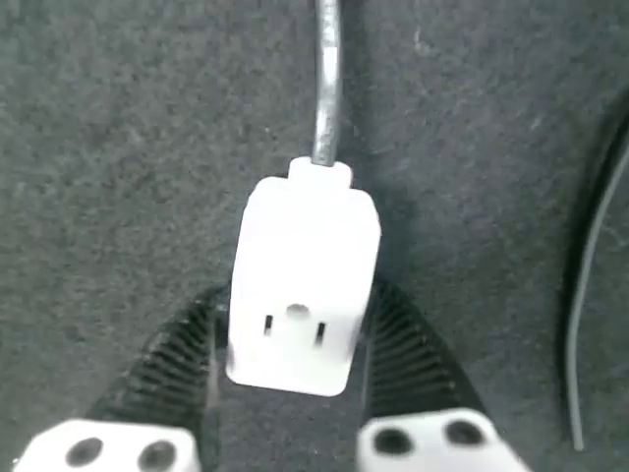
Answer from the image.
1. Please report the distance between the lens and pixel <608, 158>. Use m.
Looks like 0.105 metres.
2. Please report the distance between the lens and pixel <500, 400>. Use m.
Looks like 0.140 metres.
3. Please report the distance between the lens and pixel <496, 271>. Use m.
Looks like 0.119 metres.
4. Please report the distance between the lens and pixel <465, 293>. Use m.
Looks like 0.122 metres.
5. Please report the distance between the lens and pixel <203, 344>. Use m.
Looks like 0.098 metres.
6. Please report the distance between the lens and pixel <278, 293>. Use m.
Looks like 0.100 metres.
